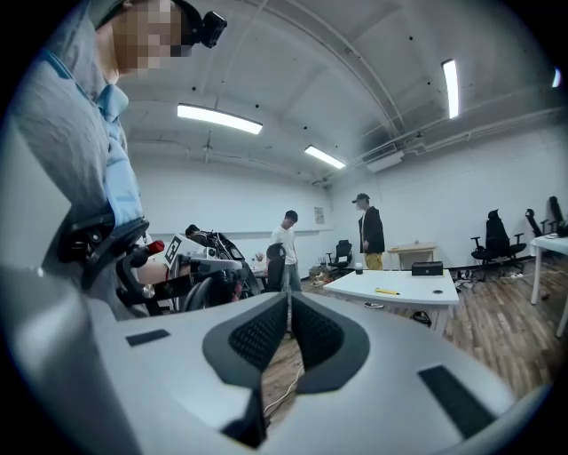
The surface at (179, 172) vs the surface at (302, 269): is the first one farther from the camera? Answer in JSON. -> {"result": false}
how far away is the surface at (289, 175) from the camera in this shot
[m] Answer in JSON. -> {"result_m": 3.75}
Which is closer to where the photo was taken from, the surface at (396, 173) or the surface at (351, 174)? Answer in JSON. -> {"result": "surface at (396, 173)"}
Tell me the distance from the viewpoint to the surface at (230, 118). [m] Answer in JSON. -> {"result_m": 1.47}
